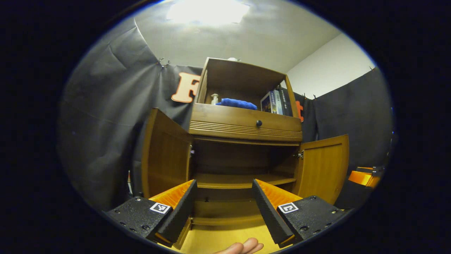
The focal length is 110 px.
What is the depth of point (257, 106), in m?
0.840
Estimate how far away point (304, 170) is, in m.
0.405
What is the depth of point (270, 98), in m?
0.681
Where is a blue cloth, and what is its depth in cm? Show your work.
Location: (230, 102)
Opposite edges: (221, 101), (256, 106)
Size in the image = √((256 − 221)² + (106 − 101)²) = 35 px
Actual size ≈ 16.6 cm
Depth = focal length × actual size / size in the image = 110 × 16.6 / 35 = 52.2 cm
